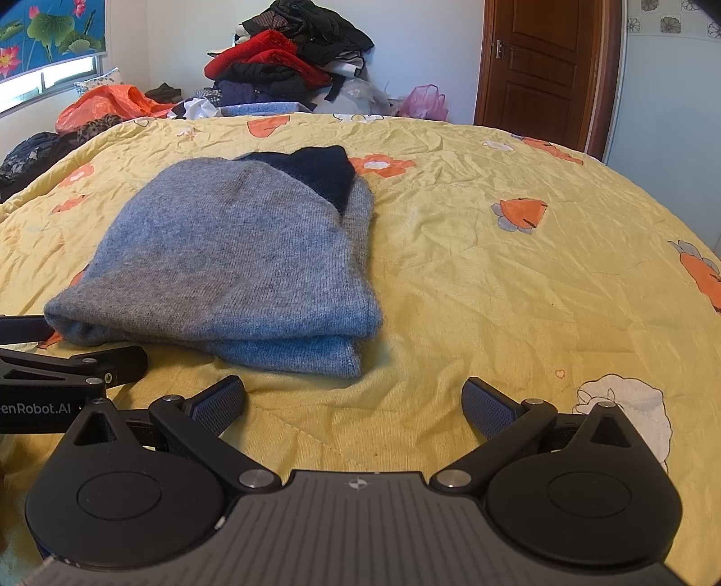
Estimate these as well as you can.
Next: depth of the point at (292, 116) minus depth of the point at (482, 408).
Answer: 525 millimetres
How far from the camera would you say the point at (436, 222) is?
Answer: 270 millimetres
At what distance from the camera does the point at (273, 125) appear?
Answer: 552 millimetres
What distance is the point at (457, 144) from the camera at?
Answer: 497 millimetres
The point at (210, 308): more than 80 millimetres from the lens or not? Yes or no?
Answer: Yes
